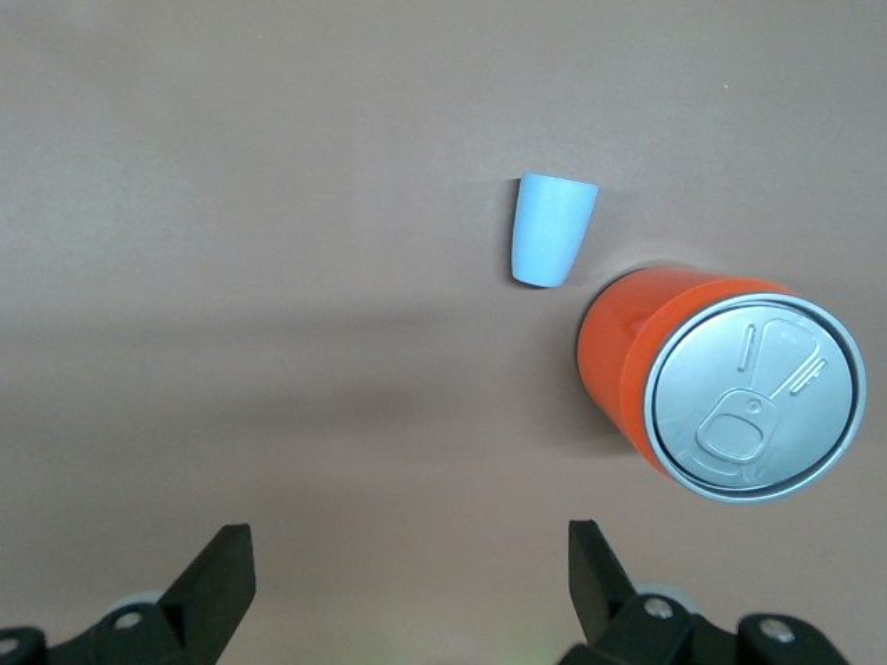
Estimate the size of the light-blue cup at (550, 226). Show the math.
Actual size ≈ 11.2 cm
Endpoints: (539, 286), (560, 177)
Size in pixels = sqrt((560 - 539)^2 + (286 - 177)^2) = 111 px
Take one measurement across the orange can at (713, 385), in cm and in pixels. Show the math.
Actual size ≈ 18.0 cm
Endpoints: (663, 472), (774, 282)
Size in pixels = sqrt((774 - 663)^2 + (472 - 282)^2) = 220 px
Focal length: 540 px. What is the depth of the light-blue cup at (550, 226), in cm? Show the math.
Distance from the camera = focal length * actual size / size in pixels = 540 * 11.2 / 111 = 54.5 cm
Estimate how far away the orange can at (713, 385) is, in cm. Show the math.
Distance from the camera = focal length * actual size / size in pixels = 540 * 18.0 / 220 = 44.2 cm
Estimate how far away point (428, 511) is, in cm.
65.6
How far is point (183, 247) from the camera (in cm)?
60.1
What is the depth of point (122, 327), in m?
0.62
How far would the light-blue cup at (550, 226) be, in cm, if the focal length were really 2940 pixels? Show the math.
Distance from the camera = focal length * actual size / size in pixels = 2940 * 11.2 / 111 = 296.6 cm
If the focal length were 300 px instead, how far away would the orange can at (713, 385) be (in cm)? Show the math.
Distance from the camera = focal length * actual size / size in pixels = 300 * 18.0 / 220 = 24.5 cm
